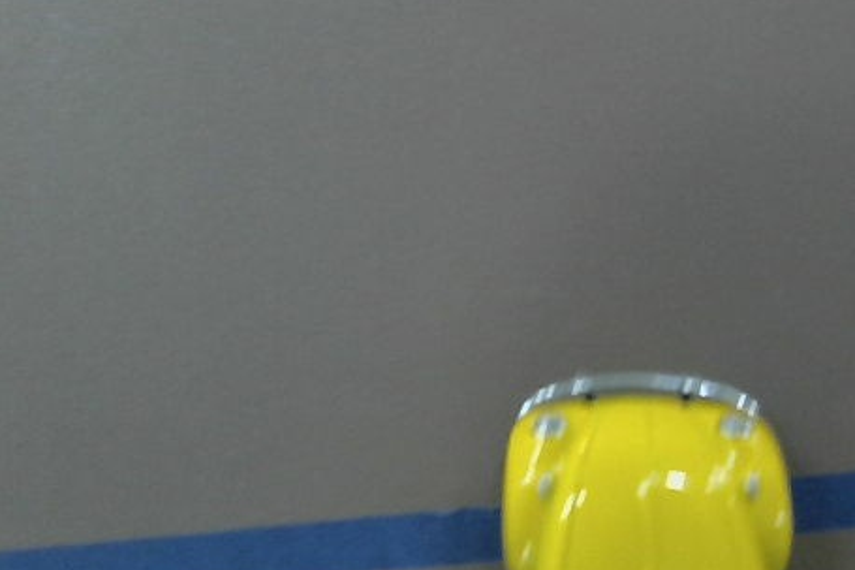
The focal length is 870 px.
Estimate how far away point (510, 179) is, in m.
0.19
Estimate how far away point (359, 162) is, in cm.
19.0
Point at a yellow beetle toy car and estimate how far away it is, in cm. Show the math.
Location: (649, 514)
Endpoints: (502, 511), (792, 511)
Apparent size = 792 − 502 = 290 px
True size ≈ 5.0 cm
Distance from the camera = focal length × true size / apparent size = 870 × 5.0 / 290 = 15.0 cm
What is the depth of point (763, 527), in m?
0.15
